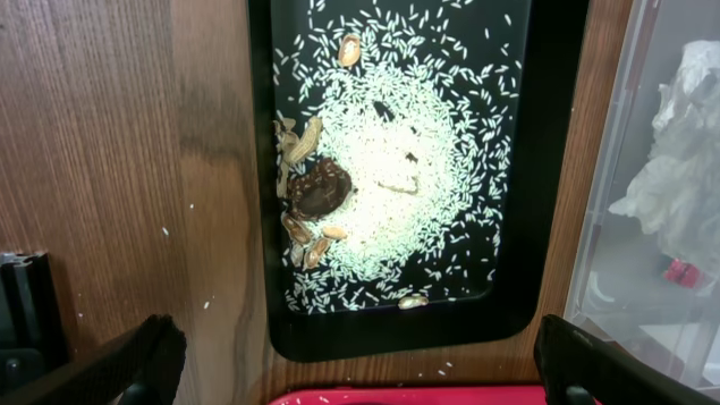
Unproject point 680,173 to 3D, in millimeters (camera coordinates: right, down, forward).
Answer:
(225, -21, 255)

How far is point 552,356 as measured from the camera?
8.6 cm

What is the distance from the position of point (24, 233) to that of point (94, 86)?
0.10m

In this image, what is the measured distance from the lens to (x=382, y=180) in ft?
0.83

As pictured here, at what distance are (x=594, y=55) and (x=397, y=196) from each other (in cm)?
17.4

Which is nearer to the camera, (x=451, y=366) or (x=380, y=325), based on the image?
(x=380, y=325)

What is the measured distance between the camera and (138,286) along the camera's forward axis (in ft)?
0.82

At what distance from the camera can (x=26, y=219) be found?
224mm

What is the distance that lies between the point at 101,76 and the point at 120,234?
0.10m

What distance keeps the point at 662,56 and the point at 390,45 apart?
0.670 feet

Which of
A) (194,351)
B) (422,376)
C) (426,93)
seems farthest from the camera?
(422,376)

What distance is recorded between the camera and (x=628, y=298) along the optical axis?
32.6cm

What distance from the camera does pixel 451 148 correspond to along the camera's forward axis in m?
0.26

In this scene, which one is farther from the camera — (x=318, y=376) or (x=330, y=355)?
(x=318, y=376)

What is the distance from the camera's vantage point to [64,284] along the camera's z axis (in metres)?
0.24

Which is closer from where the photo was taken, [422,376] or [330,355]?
[330,355]

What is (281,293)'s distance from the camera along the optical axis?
265 mm

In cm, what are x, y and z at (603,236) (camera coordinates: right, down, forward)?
(20.1, 2.8, 30.1)

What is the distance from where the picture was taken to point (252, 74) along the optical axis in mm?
211

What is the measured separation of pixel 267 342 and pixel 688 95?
356 millimetres

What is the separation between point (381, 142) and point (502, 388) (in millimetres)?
248

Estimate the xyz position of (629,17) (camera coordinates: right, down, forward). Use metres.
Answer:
(0.190, -0.130, 0.257)

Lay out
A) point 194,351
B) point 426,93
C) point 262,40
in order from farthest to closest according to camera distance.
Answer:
point 194,351
point 426,93
point 262,40
